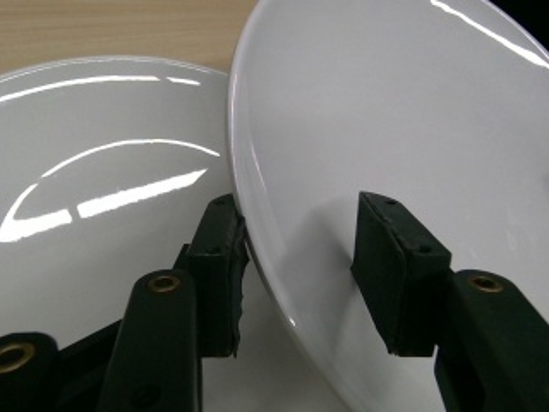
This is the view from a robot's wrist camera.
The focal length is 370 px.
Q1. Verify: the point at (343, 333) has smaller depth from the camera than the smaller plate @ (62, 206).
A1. yes

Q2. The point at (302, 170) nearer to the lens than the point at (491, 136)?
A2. yes

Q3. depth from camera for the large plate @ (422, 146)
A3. 6.1 inches

